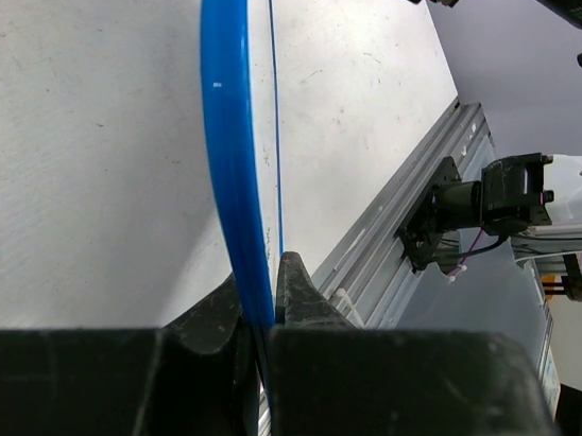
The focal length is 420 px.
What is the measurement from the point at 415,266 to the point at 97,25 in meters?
0.433

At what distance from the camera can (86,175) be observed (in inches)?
10.03

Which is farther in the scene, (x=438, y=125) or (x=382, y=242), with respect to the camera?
(x=438, y=125)

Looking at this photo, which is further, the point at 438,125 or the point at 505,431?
the point at 438,125

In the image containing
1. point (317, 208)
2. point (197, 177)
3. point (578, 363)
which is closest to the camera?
point (197, 177)

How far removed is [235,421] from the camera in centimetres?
6.8

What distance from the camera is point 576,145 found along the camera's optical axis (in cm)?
71.5

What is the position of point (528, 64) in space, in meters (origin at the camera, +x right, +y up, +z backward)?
(0.393, 0.255, -0.682)

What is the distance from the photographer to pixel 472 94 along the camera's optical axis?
0.758 metres

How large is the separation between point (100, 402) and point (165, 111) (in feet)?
0.958

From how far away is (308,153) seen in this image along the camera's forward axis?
0.408 m

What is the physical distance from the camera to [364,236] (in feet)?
1.521

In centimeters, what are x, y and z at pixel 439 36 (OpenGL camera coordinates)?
(26.0, 31.9, -72.4)

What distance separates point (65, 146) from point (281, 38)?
23.5 cm

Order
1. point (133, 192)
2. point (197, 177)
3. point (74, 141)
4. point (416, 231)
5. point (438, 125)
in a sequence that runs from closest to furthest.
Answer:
point (74, 141) → point (133, 192) → point (197, 177) → point (416, 231) → point (438, 125)

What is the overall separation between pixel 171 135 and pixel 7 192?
4.40 inches

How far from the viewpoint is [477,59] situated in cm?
71.8

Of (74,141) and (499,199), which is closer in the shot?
(74,141)

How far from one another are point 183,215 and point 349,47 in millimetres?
302

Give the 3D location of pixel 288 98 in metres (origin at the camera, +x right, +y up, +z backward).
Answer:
(-0.002, 0.114, -0.395)

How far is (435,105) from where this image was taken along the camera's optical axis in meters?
0.633

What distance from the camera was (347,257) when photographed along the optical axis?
0.439 m

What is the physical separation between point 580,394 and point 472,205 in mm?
1142
